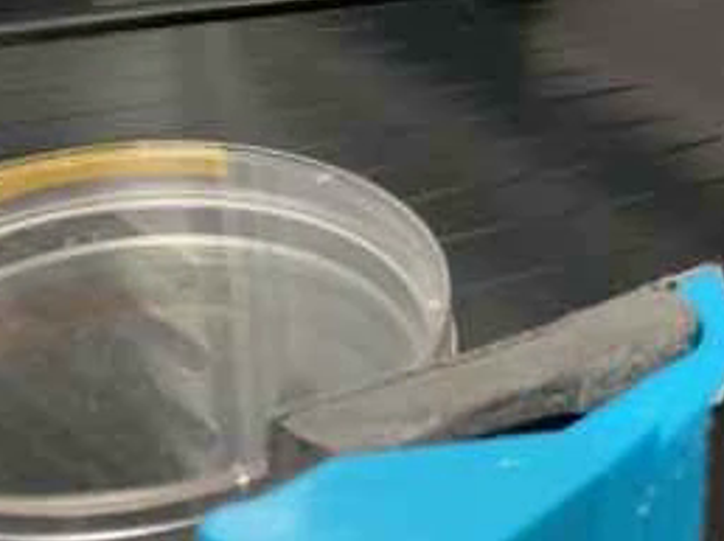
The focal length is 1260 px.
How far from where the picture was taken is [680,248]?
0.830 feet

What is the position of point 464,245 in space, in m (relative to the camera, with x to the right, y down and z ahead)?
(0.020, -0.005, 0.254)

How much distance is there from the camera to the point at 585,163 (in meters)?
0.284

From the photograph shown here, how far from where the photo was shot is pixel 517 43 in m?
0.344

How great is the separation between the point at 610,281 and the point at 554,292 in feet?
0.039

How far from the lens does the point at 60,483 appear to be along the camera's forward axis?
0.600 feet

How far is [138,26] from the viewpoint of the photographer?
35.4cm

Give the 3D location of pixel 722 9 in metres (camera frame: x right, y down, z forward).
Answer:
(0.108, -0.079, 0.368)

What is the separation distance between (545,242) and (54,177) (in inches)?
3.67

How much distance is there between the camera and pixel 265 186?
23.5cm

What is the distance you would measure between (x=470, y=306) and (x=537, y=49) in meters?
0.130

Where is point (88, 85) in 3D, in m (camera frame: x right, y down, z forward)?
(-0.065, -0.045, 0.314)

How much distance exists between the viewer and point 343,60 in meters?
0.333

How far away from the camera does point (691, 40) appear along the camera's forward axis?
34.7 centimetres

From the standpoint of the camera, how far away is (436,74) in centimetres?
32.7
